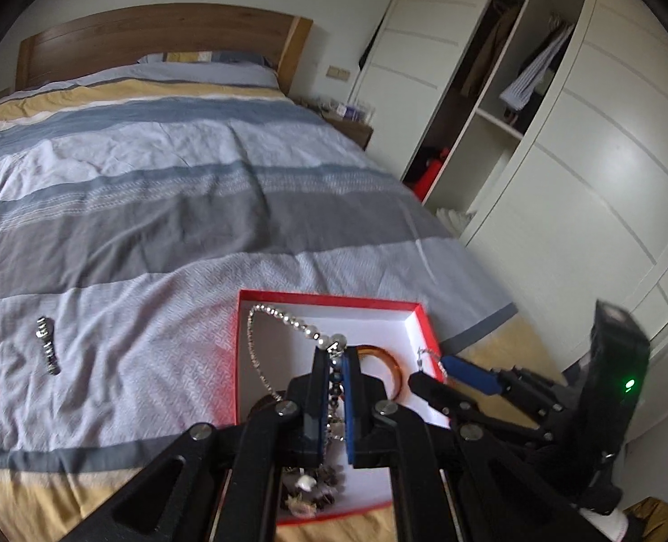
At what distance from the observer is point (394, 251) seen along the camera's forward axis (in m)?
0.430

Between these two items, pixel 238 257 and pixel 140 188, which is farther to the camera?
pixel 140 188

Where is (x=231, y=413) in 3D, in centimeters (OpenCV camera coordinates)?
(-8.6, 11.9, 19.8)

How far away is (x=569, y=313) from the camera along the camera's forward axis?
767 millimetres

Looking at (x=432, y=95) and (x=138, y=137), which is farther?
(x=432, y=95)

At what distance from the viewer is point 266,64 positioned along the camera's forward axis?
121.7cm

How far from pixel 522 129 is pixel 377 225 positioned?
1022 mm

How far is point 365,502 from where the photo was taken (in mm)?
178

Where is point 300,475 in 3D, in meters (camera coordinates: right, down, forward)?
(-0.028, 0.166, 0.179)

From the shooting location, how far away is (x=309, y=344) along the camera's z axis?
0.274 m

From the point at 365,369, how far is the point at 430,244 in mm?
293

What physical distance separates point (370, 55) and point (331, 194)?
66.15 inches

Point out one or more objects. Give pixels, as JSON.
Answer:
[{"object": "silver beaded chain necklace", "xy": [269, 334]}, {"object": "small dark metal bracelet", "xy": [48, 345]}]

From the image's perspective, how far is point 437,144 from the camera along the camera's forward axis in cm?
139.7

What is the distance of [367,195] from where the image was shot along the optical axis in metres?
0.536

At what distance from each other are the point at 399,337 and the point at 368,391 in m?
0.240

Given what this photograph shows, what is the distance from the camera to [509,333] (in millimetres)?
382

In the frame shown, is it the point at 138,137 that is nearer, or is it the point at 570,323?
the point at 138,137
